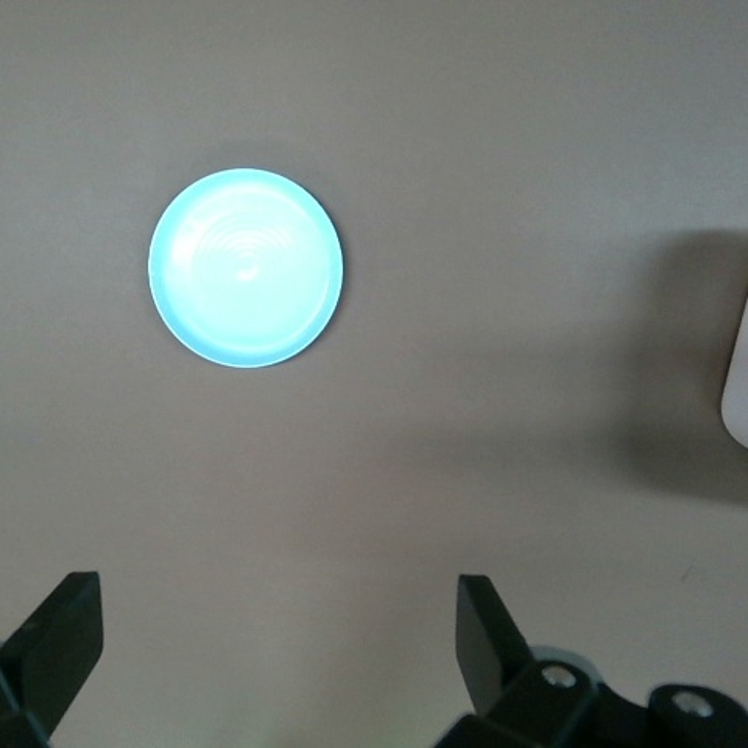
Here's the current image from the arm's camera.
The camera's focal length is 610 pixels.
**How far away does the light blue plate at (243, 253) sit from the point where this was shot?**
57.8 cm.

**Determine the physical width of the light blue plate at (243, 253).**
18.4 cm.

